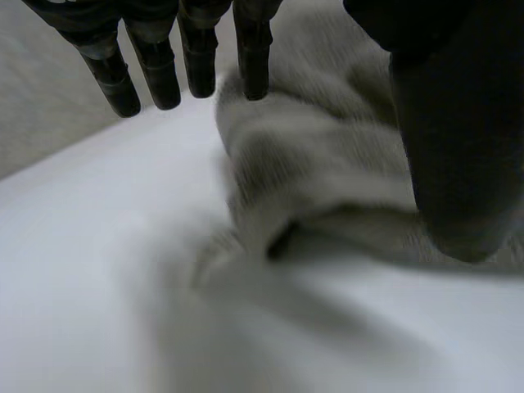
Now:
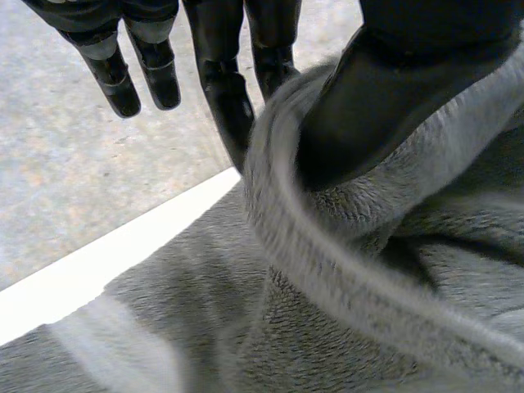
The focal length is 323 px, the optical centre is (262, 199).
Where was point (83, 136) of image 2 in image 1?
out of view
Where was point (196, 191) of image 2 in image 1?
[88, 142]
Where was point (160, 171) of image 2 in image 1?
[43, 120]
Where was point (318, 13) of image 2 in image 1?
out of view
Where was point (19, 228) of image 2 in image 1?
out of view
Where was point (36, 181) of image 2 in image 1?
out of view
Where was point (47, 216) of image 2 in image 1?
out of view
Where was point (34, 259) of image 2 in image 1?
out of view
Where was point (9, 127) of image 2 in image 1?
out of view
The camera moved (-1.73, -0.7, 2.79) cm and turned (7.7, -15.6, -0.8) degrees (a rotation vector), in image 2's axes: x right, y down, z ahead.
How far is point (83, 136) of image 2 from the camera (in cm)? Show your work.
Same point in image 1: out of view, so can't triangulate
Depth ≈ 56.5 cm
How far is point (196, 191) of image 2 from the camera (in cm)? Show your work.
Same point in image 1: (88, 142)
Lens distortion: small
Without the rotation = (88, 142) rotated by (-7.7, 15.6, 0.8) degrees = (191, 188)
Parallax in x = 191 − 196 = -5 px, too small to triangulate
Depth ≈ 62.8 cm
